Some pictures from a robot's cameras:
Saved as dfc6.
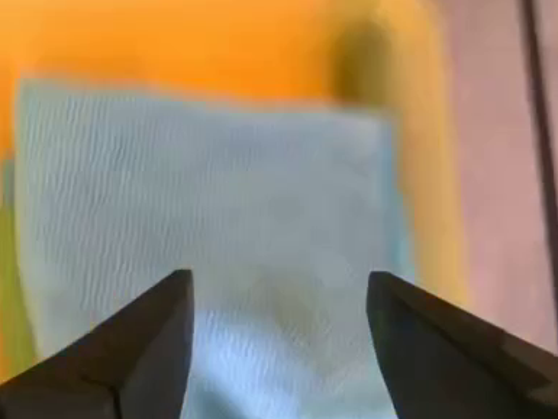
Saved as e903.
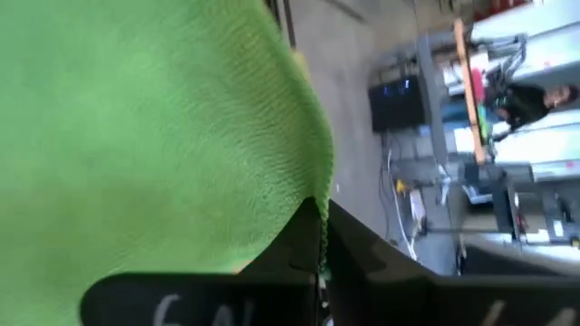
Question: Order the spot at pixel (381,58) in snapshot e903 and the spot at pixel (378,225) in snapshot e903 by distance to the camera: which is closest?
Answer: spot at pixel (378,225) in snapshot e903

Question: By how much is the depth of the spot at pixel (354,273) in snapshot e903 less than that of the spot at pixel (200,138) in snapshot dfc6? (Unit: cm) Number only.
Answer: 9.9

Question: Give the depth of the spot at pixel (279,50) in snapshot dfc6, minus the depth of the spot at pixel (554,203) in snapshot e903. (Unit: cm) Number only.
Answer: -249.0

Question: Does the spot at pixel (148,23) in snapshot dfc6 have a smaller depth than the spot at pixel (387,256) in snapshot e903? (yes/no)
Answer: no

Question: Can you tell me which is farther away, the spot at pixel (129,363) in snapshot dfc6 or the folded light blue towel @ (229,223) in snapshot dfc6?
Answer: folded light blue towel @ (229,223) in snapshot dfc6

